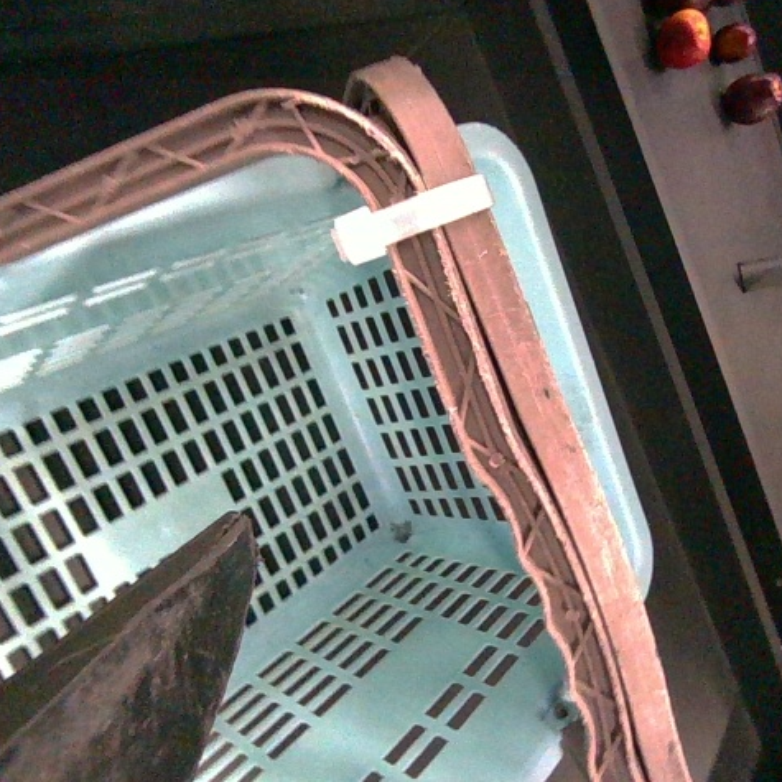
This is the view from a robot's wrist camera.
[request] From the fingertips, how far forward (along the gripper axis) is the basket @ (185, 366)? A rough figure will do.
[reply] about 272 mm
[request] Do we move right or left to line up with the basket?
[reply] left
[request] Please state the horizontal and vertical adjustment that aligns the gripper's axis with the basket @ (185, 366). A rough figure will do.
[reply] left 171 mm / down 112 mm
